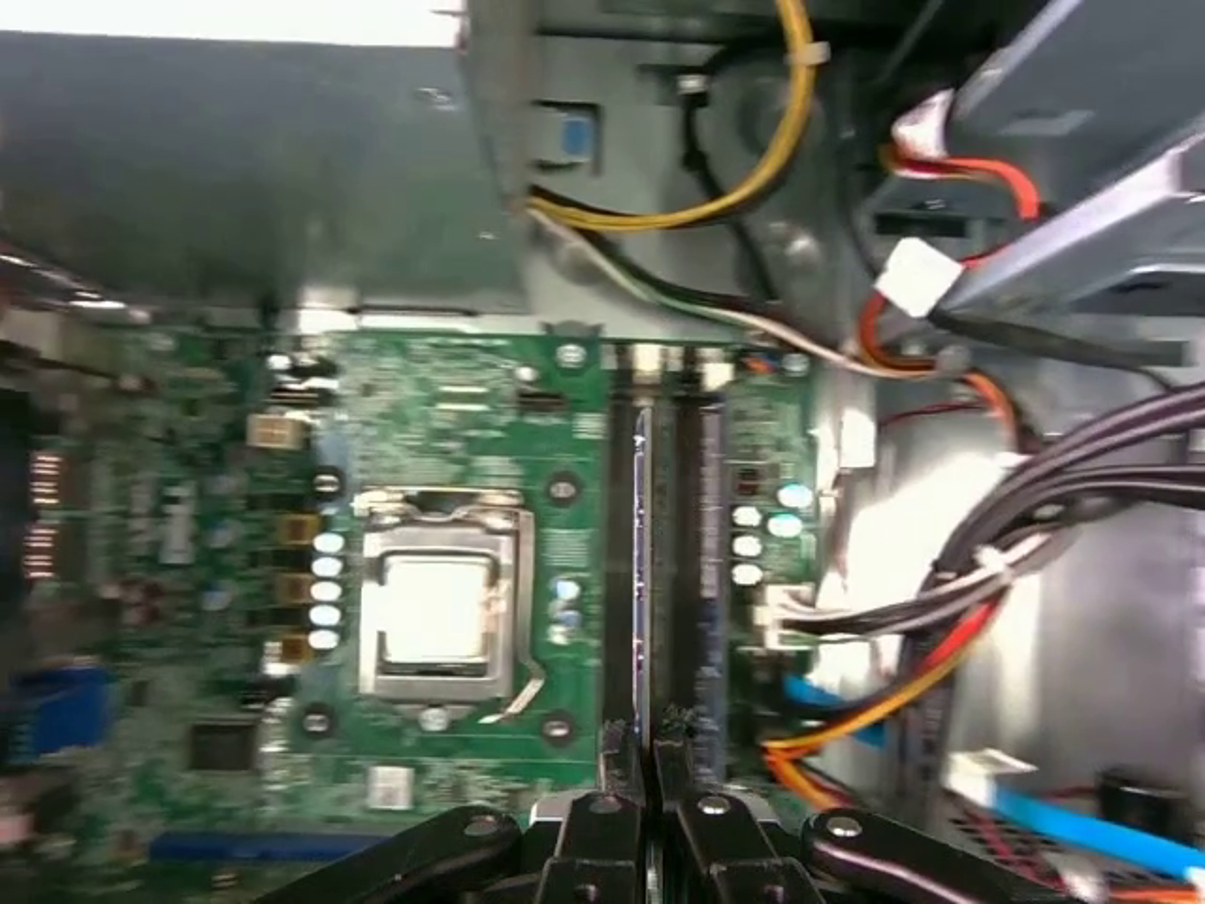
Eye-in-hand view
Question: To grasp the CPU socket, what opening width is needed?
Answer: 2.1 inches.

Question: Checking: how far is the CPU socket from my camera right now?
Answer: 9.2 inches.

